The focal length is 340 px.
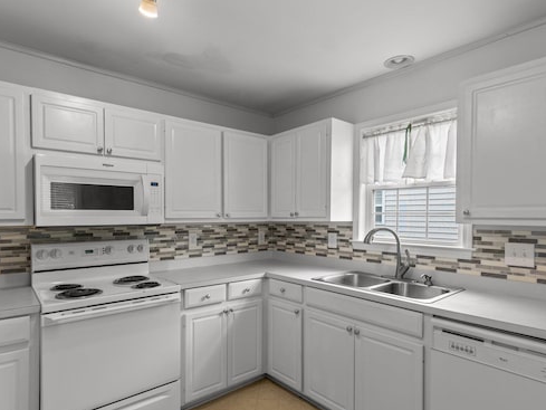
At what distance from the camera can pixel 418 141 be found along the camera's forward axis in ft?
8.33

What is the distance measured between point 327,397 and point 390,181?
1667 mm

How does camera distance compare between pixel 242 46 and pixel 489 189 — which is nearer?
pixel 489 189

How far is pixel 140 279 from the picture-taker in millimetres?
2379

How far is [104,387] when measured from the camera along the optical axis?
74.1 inches

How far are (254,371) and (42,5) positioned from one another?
9.07 ft

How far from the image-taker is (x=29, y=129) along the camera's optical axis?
6.52 ft

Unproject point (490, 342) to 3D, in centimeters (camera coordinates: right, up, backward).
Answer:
(99, -63, -155)

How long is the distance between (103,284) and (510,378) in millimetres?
2357

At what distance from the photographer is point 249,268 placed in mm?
2972

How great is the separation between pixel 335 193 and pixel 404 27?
48.0 inches

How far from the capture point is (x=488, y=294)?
206 centimetres

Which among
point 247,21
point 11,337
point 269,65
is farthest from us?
point 269,65

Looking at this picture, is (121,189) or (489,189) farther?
(121,189)

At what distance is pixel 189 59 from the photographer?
2.45m

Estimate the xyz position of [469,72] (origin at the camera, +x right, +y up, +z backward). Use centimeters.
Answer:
(129, 87, -230)

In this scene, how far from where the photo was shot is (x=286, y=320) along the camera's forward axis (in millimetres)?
2569

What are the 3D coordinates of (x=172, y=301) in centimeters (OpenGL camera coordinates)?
(-66, -63, -217)

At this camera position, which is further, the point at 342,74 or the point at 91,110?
the point at 342,74

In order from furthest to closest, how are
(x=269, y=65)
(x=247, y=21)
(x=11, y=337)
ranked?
(x=269, y=65)
(x=247, y=21)
(x=11, y=337)

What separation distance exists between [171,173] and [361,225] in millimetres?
1623

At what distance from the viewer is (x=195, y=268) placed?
9.79 ft

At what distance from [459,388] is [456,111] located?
1.72 meters
